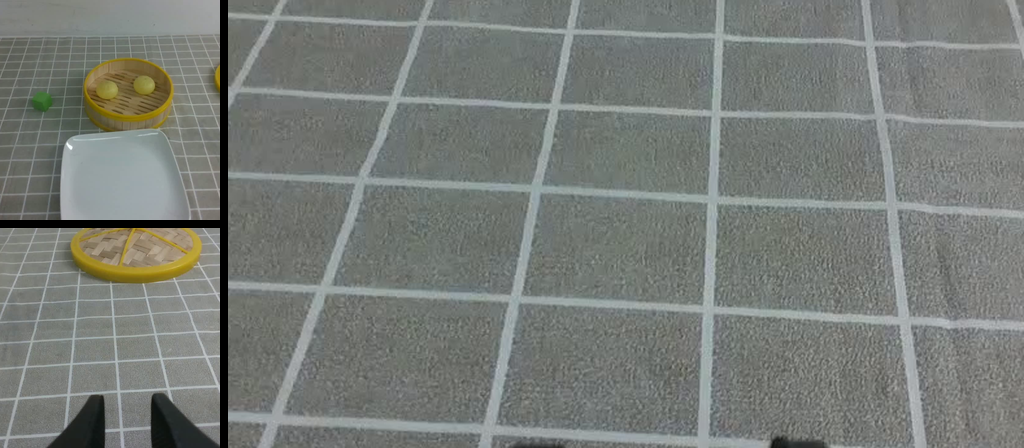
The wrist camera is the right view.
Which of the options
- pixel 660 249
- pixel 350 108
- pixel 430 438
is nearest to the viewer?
pixel 430 438

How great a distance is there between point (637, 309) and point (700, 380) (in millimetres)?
27

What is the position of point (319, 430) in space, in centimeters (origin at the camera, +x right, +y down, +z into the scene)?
(-6.9, 4.7, 26.5)

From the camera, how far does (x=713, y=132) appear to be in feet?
1.125

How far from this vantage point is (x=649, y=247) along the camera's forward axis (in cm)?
30.7

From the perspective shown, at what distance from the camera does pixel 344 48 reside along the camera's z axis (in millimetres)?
376

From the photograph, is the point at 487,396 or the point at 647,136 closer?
the point at 487,396

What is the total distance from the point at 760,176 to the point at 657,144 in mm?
32

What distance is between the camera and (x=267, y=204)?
1.055 ft

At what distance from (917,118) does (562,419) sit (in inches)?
5.88

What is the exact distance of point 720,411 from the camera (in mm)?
268

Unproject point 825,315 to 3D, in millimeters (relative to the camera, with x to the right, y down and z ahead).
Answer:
(49, 23, 289)

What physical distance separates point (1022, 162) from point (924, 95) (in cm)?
3.8

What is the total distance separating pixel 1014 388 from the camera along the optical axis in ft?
0.896

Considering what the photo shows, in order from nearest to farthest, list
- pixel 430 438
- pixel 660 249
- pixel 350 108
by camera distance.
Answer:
pixel 430 438 → pixel 660 249 → pixel 350 108

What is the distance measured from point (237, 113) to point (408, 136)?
0.175 feet

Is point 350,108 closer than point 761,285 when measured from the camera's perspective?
No

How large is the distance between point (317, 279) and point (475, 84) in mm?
90

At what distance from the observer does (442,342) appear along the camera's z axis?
0.285 meters

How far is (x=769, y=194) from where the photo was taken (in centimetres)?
32.3

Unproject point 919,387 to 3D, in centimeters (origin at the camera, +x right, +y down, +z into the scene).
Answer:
(6.8, 3.8, 27.3)

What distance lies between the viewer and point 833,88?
1.177 feet
